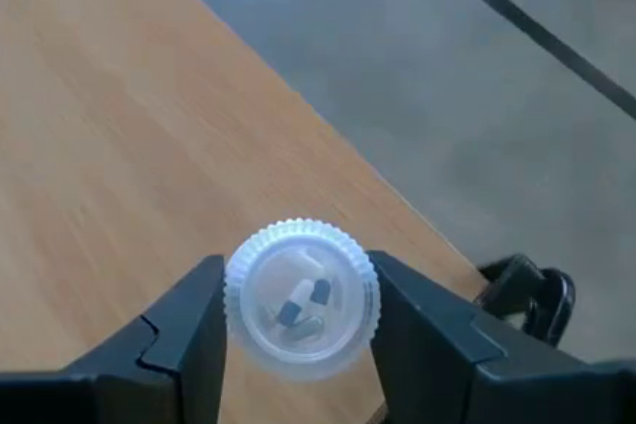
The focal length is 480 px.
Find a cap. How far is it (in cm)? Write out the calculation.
Pixel: (300, 278)
Edge pixels: (302, 220), (302, 379)
Size in the image = 379 - 220 = 159 px
Actual size ~ 3.0 cm
Depth = focal length * actual size / size in the image = 480 * 3.0 / 159 = 9.1 cm
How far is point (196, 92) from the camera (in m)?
0.235
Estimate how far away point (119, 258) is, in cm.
20.4
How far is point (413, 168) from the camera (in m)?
1.151
